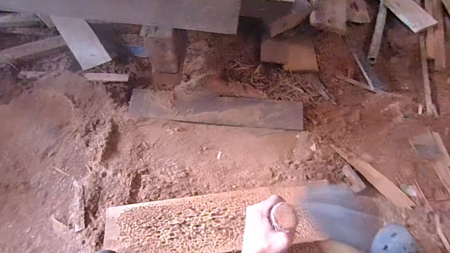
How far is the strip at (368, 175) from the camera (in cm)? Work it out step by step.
Edge pixels: (332, 143), (405, 207)
Actual size: about 26.0 cm
Size in the image = sqrt((405 - 332)^2 + (207 - 143)^2) = 97 px
Focal length: about 250 px
Distance from the camera = focal length * actual size / size in the image = 250 * 26.0 / 97 = 67.0 cm
